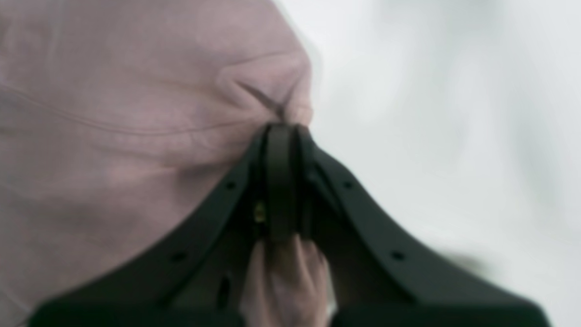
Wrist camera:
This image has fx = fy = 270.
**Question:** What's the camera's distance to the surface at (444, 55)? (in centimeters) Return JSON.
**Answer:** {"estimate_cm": 15.8}

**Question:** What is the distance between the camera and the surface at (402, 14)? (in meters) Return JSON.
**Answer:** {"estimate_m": 0.158}

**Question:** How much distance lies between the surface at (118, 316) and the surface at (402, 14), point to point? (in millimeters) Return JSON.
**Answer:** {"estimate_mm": 186}

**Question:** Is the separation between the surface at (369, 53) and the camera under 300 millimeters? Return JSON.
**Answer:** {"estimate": true}

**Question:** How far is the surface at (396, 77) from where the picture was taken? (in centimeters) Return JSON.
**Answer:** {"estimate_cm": 16.1}

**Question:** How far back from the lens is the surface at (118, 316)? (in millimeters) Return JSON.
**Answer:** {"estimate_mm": 39}

